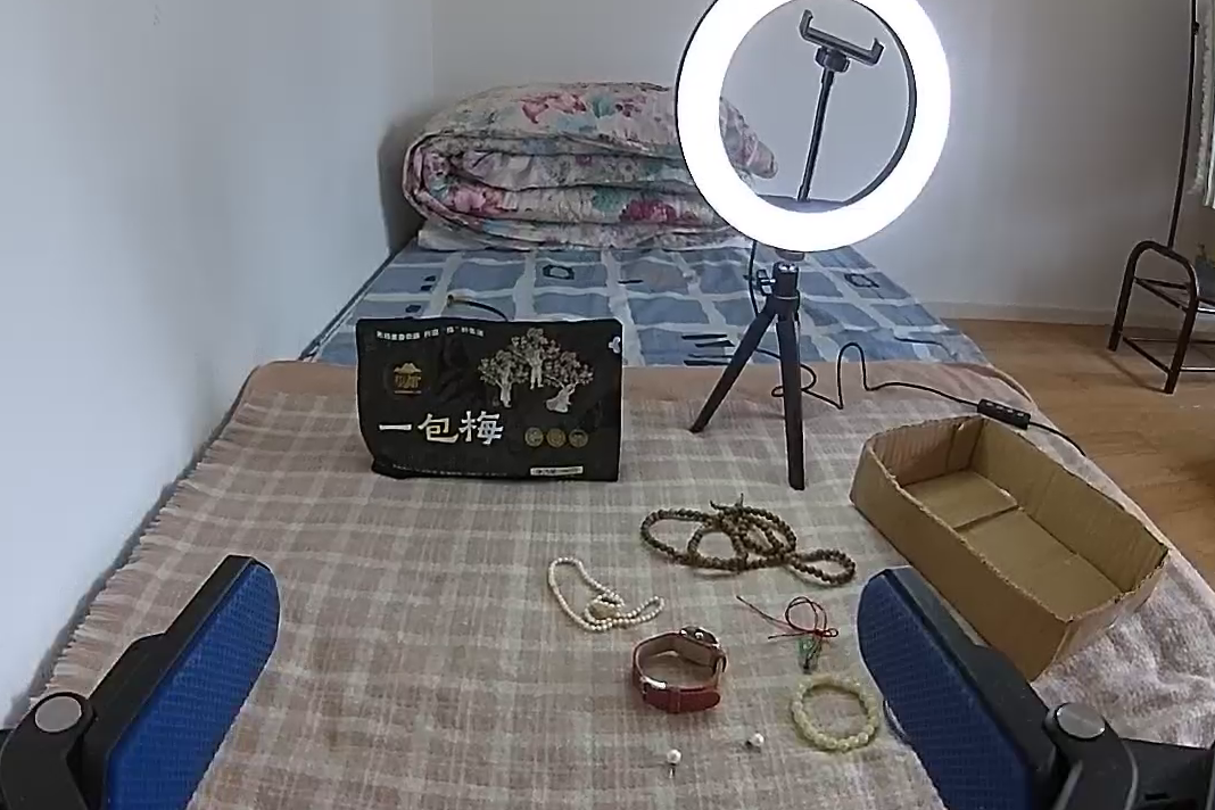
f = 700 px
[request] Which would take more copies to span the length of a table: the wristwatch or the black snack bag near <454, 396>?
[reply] the wristwatch
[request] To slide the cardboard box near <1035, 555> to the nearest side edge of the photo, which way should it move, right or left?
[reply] right
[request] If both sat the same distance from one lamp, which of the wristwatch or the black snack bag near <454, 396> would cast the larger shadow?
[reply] the black snack bag
